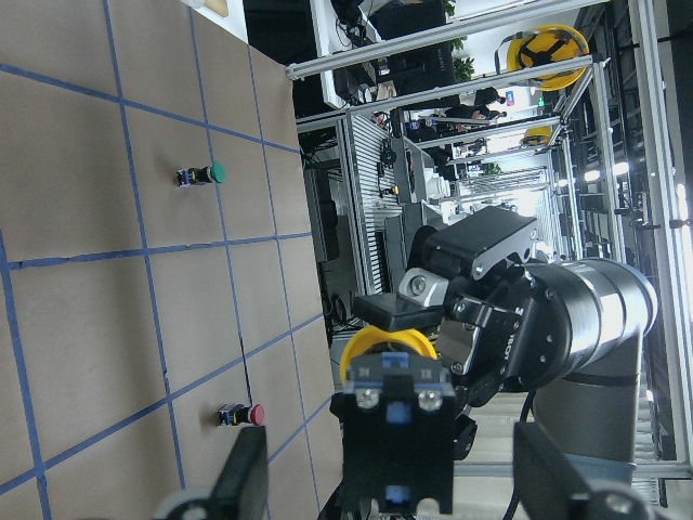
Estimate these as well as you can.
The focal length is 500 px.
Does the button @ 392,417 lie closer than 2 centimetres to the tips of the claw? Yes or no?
no

